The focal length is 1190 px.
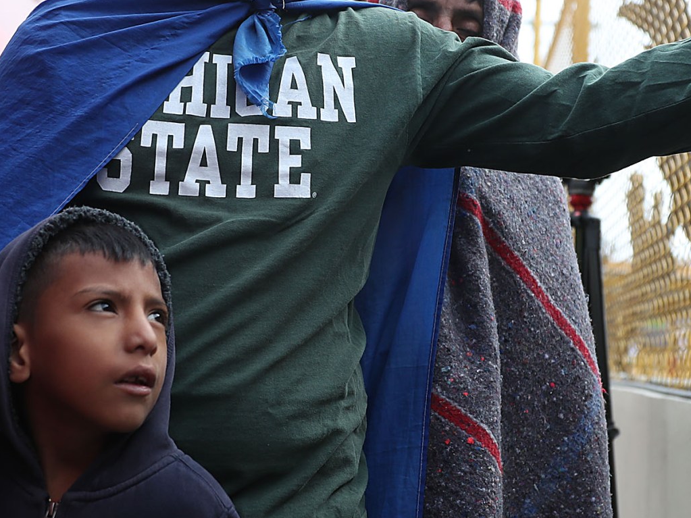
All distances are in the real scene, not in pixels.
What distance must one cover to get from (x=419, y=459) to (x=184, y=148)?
701 millimetres

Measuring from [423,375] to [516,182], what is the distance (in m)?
0.61

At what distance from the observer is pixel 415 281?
7.33 feet

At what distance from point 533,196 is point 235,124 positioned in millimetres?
939

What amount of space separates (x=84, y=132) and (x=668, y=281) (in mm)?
2851

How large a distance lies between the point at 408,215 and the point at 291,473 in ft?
2.04

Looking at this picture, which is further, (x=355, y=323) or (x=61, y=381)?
(x=355, y=323)

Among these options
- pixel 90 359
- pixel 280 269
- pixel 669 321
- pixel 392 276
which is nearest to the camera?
pixel 90 359

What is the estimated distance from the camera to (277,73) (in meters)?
2.02

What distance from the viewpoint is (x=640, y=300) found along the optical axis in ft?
16.9

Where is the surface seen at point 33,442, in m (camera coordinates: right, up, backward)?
(-0.44, -0.26, -1.66)

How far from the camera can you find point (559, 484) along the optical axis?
2.50 metres

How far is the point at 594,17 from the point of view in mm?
6562

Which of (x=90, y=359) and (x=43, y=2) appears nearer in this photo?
(x=90, y=359)

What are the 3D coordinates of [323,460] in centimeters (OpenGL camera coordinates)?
(-4, -32, -188)

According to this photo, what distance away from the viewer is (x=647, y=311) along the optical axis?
488 centimetres

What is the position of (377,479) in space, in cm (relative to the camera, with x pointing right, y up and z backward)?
(6, -40, -215)

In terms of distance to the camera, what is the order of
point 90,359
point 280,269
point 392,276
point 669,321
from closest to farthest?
1. point 90,359
2. point 280,269
3. point 392,276
4. point 669,321

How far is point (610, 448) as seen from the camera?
2758 mm

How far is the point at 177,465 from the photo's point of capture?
162 cm

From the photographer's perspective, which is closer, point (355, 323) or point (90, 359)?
point (90, 359)

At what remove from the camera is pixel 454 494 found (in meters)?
2.20

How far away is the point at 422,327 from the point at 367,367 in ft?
0.41
